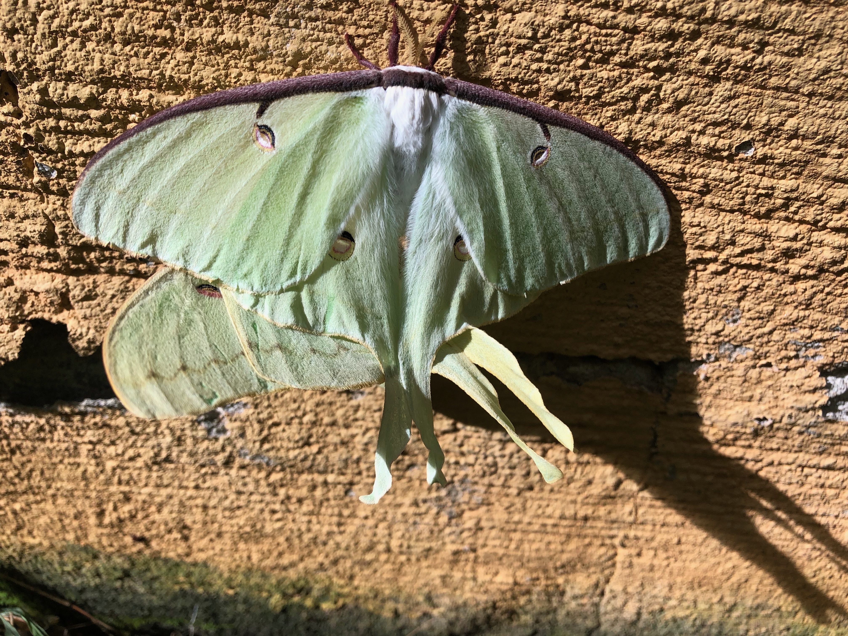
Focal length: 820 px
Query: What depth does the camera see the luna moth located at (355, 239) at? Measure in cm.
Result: The distance from the camera to the luna moth located at (355, 239) is 13.1 centimetres.
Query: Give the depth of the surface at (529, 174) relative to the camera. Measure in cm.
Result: The estimated depth of the surface at (529, 174) from the camera is 13.1 centimetres.
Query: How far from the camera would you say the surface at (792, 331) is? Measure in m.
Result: The camera is separated from the surface at (792, 331) by 0.159 metres.
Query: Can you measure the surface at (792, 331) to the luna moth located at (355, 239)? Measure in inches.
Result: Going straight from the surface at (792, 331) to the luna moth located at (355, 239) covers 3.5 inches.
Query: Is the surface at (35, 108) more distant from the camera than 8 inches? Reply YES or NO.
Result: NO
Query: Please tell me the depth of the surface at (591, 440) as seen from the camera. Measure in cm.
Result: From where the picture was taken, the surface at (591, 440) is about 18.3 centimetres away.
